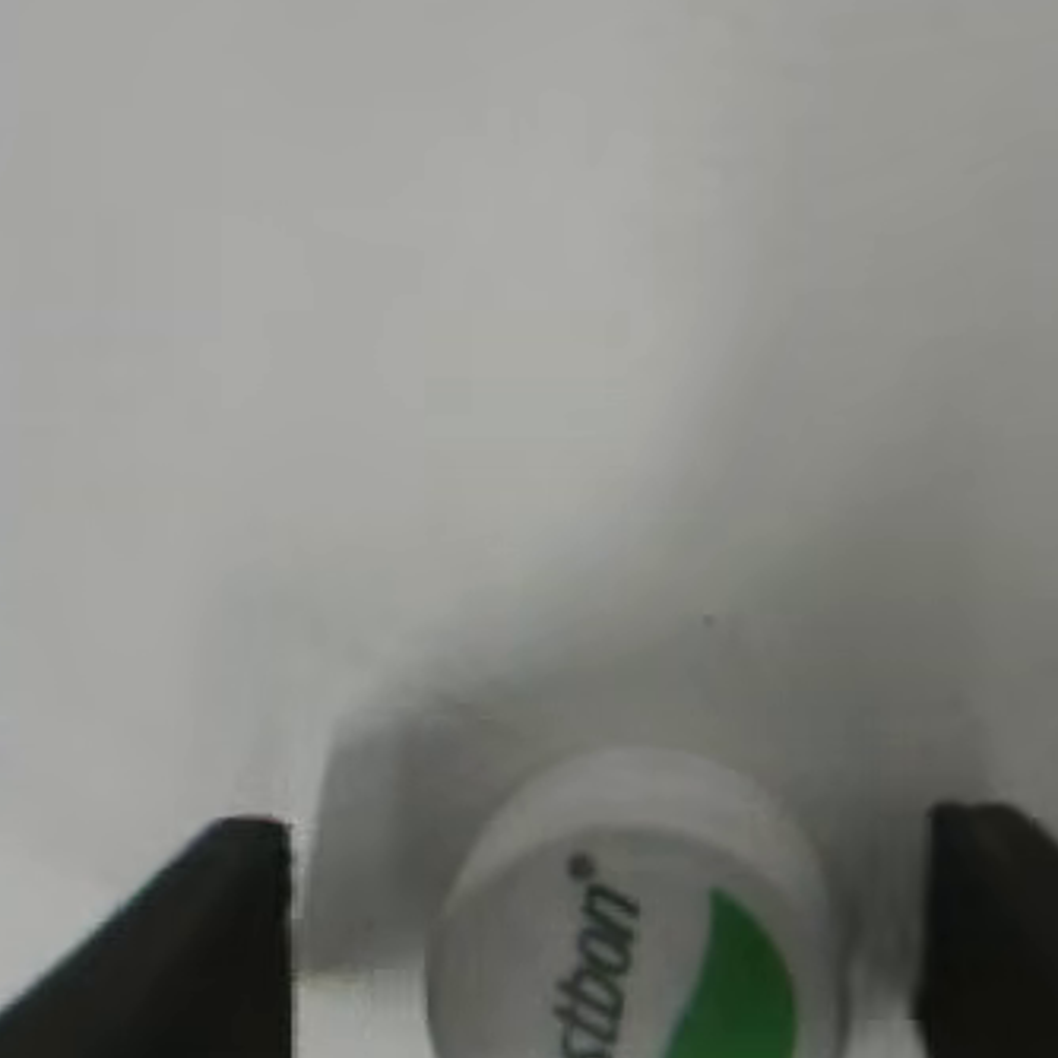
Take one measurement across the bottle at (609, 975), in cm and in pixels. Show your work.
Actual span ≈ 3.0 cm
Edge pixels: (429, 975), (844, 975)
Span in pixels = 844 - 429 = 415 px
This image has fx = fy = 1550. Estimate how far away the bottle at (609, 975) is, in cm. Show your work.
Depth = focal length * actual span / span in pixels = 1550 * 3.0 / 415 = 11.2 cm
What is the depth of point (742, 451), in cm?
11.3
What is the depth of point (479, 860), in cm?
11.3
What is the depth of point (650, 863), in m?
0.109
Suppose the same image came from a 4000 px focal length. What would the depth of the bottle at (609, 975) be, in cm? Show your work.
Depth = focal length * actual span / span in pixels = 4000 * 3.0 / 415 = 28.9 cm
